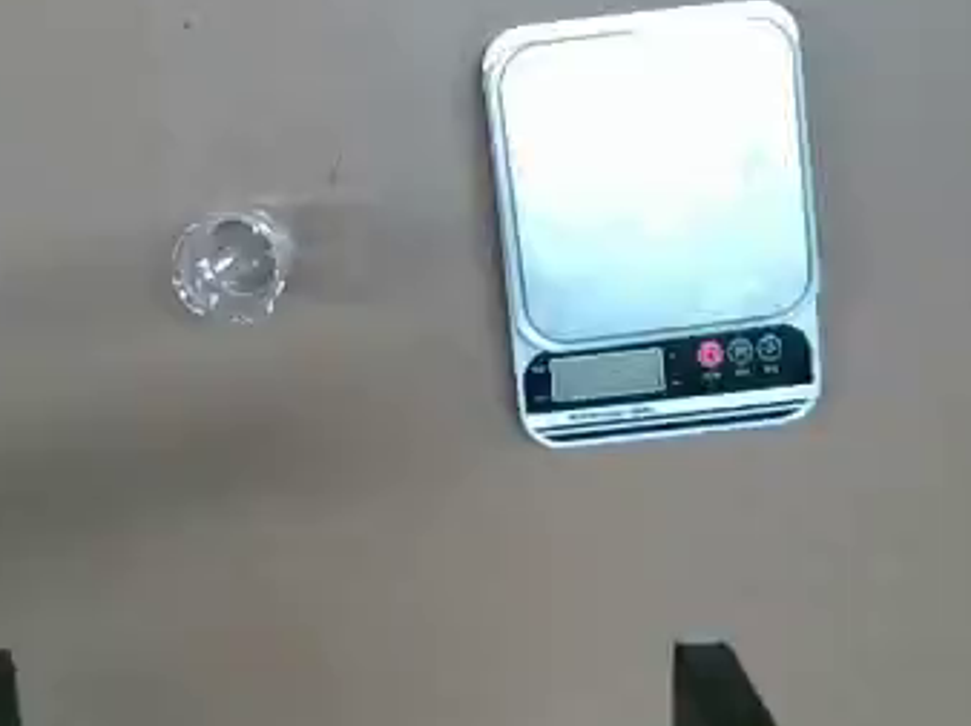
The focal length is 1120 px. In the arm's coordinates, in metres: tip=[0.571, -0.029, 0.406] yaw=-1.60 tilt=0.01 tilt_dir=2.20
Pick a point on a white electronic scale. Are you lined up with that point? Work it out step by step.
White electronic scale: pixel (653, 219)
Going straight down, the gripper lands at: (408, 276)
Offset right in the image ~ 0.113 m
Offset up in the image ~ 0.030 m
Image right, in the arm's axes = (cos(yaw), sin(yaw)) = (cos(-1.60), sin(-1.60)) = (-0.029, -1.000)
Image up, in the arm's axes = (-sin(yaw), cos(yaw)) = (1.000, -0.029)
Move = offset right * image right + offset up * image up = 0.113 * (-0.029, -1.000) + 0.030 * (1.000, -0.029) = (0.027, -0.114) m
New position = tip + move = (0.571, -0.029) + (0.027, -0.114) = (0.598, -0.143) m
Distance to move = sqrt(0.027**2 + (-0.114)**2) = 0.117 m
Lined up (within 0.02 m)? 0.117 >= 0.02, so no
